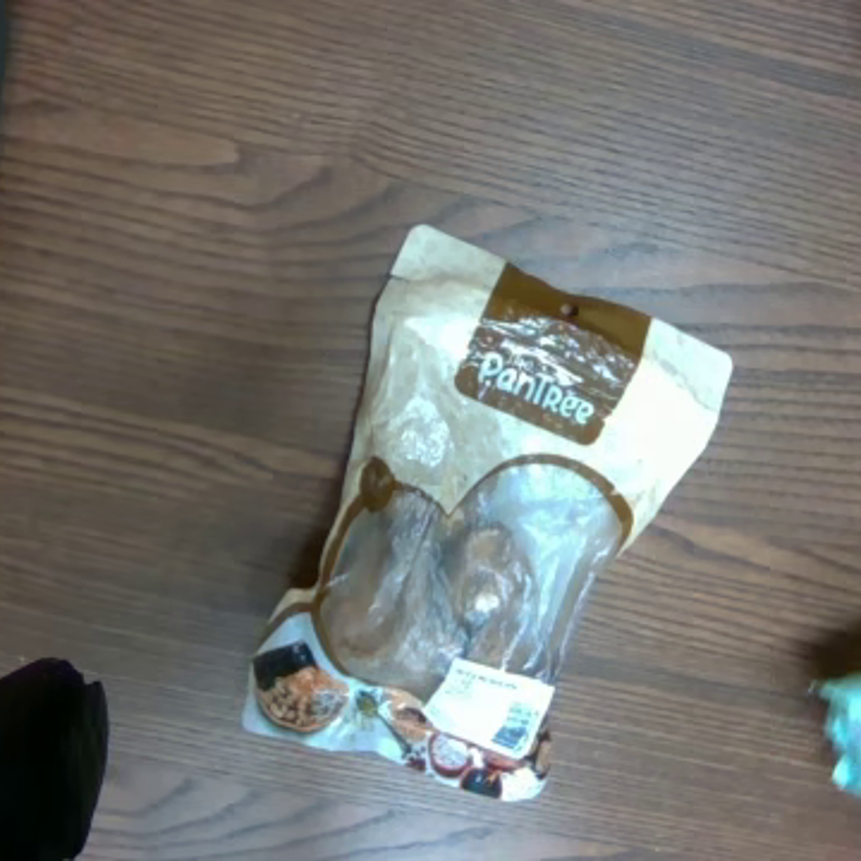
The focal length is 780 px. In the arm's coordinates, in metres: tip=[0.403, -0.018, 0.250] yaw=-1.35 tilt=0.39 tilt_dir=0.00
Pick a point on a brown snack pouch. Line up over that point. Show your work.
Brown snack pouch: pixel (541, 395)
Spot straight below the gripper: (414, 469)
Offset right in the picture ≈ 0.053 m
Offset up in the picture ≈ 0.031 m
Picture right, in the arm's axes = (cos(yaw), sin(yaw)) = (cos(-1.35), sin(-1.35)) = (0.219, -0.976)
Picture up, in the arm's axes = (-sin(yaw), cos(yaw)) = (0.976, 0.219)
Move = offset right · picture right + offset up · picture up = 0.053 · (0.219, -0.976) + 0.031 · (0.976, 0.219) = (0.042, -0.045) m
Goal = tip + move = (0.403, -0.018) + (0.042, -0.045) = (0.445, -0.063) m
Length of the move = √(0.042² + (-0.045)²) = 0.062 m
Already lined up (within 0.02 m)? 0.062 ≥ 0.02, so no
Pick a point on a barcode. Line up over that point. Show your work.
Barcode: pixel (508, 740)
Spot straight below the gripper: (414, 469)
Offset right in the picture ≈ 0.040 m
Offset up in the picture ≈ -0.117 m
Picture right, in the arm's axes = (cos(yaw), sin(yaw)) = (cos(-1.35), sin(-1.35)) = (0.219, -0.976)
Picture up, in the arm's axes = (-sin(yaw), cos(yaw)) = (0.976, 0.219)
Move = offset right · picture right + offset up · picture up = 0.040 · (0.219, -0.976) + (-0.117) · (0.976, 0.219) = (-0.105, -0.065) m
Goal = tip + move = (0.403, -0.018) + (-0.105, -0.065) = (0.298, -0.083) m
Length of the move = √((-0.105)² + (-0.065)²) = 0.123 m
Already lined up (within 0.02 m)? 0.123 ≥ 0.02, so no
